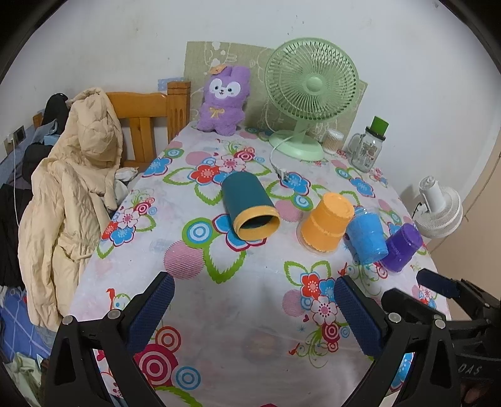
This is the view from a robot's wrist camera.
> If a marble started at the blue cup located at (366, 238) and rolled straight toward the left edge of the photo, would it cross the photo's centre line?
yes
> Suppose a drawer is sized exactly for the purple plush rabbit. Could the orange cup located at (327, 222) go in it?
yes
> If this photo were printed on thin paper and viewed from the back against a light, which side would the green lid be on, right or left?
left
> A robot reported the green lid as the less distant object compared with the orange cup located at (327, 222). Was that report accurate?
no
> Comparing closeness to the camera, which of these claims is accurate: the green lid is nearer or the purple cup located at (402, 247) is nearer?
the purple cup is nearer
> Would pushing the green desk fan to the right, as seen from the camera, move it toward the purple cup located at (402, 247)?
yes
